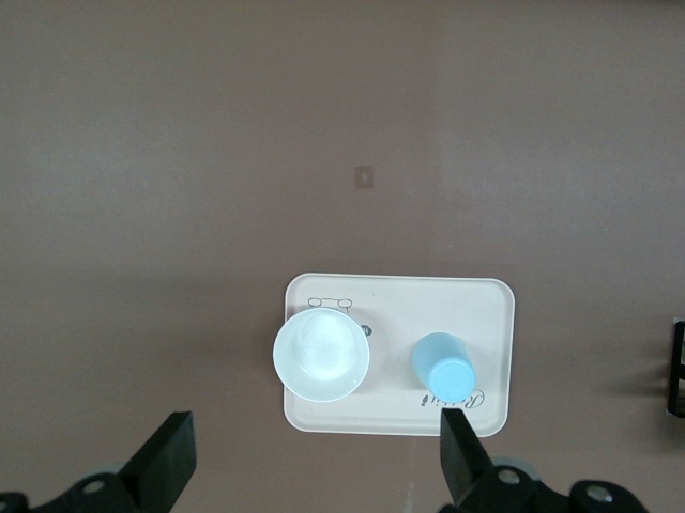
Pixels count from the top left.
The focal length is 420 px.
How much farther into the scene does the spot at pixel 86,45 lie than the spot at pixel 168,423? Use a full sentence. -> In this image, the spot at pixel 86,45 is behind the spot at pixel 168,423 by roughly 401 mm.
